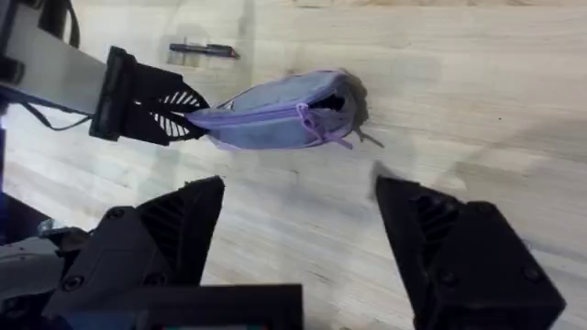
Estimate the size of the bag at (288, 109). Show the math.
Real size ≈ 18.7 cm
Endpoints: (196, 111), (356, 109)
Apparent size = √((356 - 196)² + (111 - 109)²) = 160 px
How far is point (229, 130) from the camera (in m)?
0.384
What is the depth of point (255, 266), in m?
0.480
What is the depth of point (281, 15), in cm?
44.6
